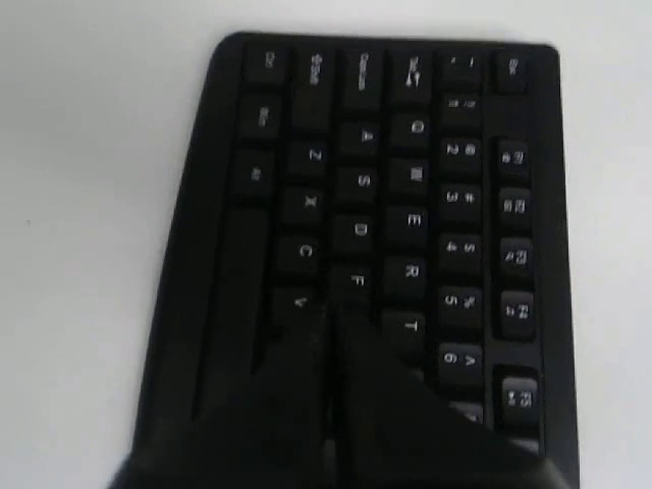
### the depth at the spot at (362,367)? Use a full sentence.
From the lens, the spot at (362,367) is about 8.5 cm away.

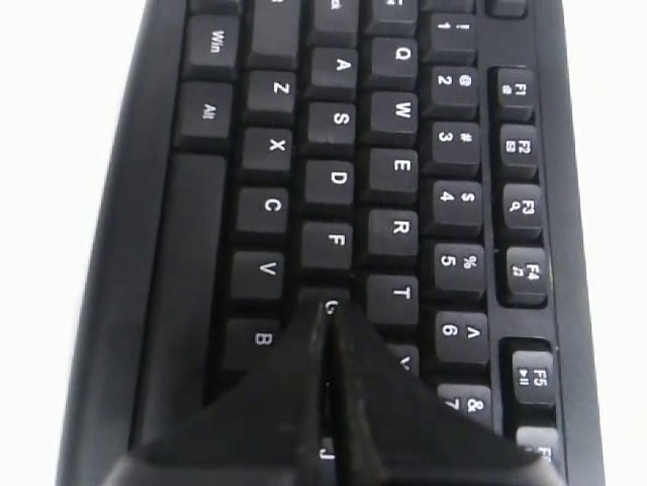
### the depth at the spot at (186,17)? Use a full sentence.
From the lens, the spot at (186,17) is about 16.4 cm away.

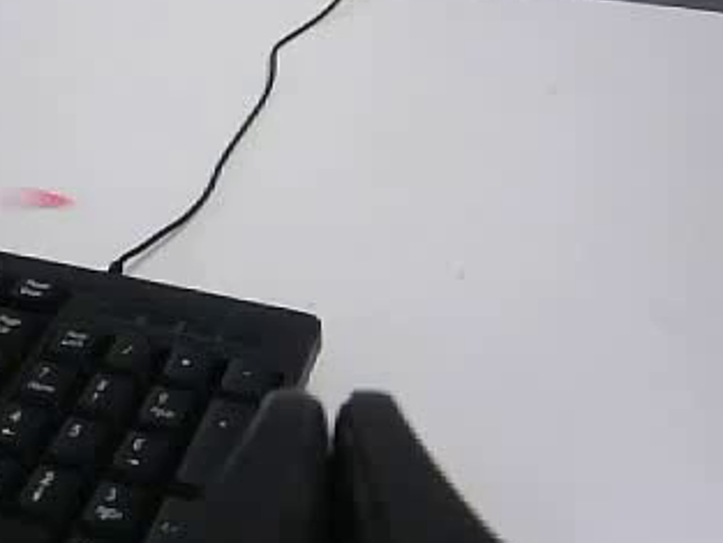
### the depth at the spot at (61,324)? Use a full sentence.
From the lens, the spot at (61,324) is about 36.2 cm away.

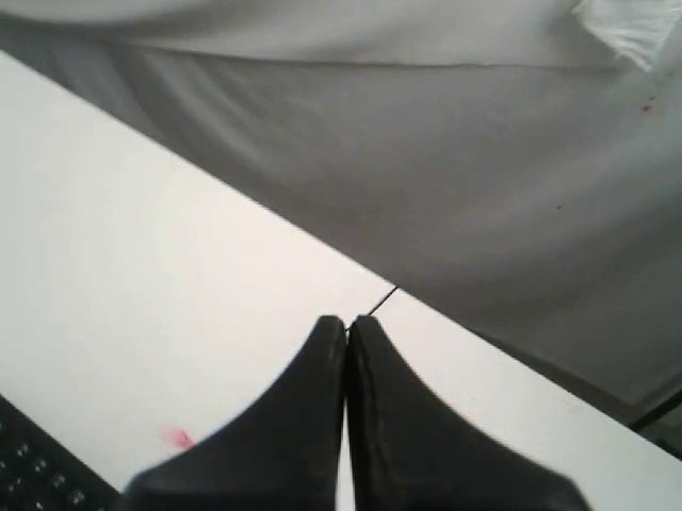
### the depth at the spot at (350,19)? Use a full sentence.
From the lens, the spot at (350,19) is about 105.1 cm away.

